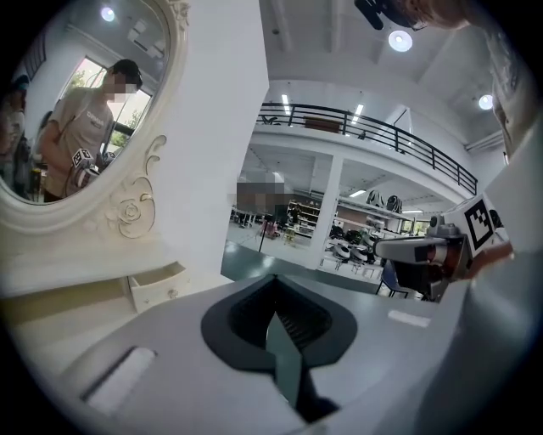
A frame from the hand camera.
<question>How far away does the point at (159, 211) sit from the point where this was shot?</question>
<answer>36.6cm</answer>
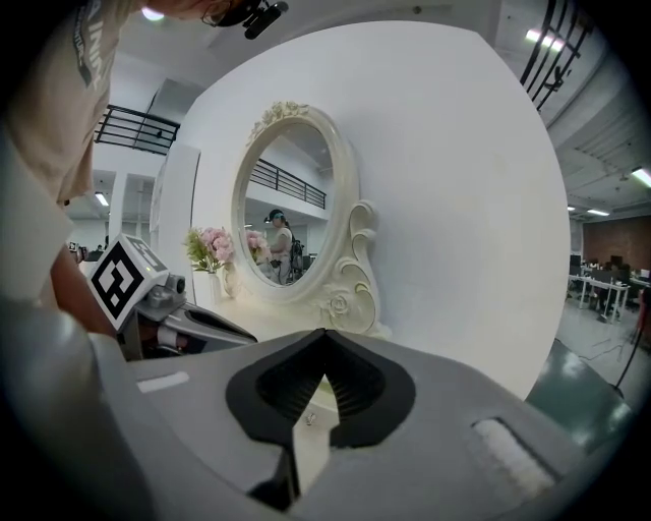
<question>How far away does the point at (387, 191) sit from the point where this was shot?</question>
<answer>33.9cm</answer>
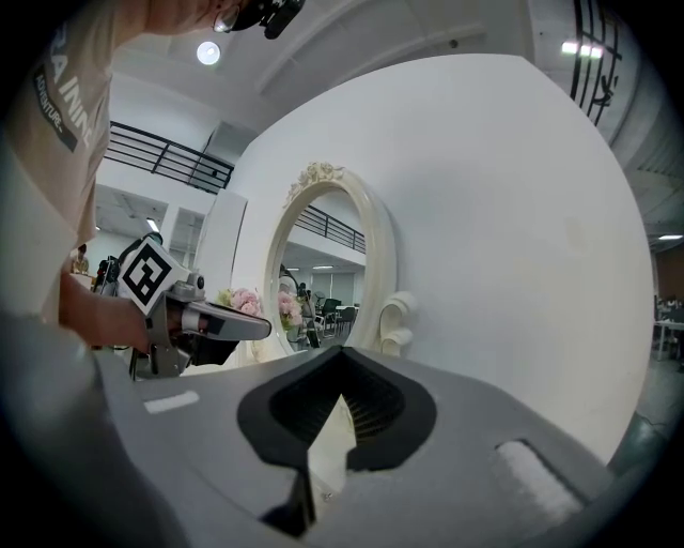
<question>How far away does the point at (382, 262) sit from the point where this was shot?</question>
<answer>29.4cm</answer>
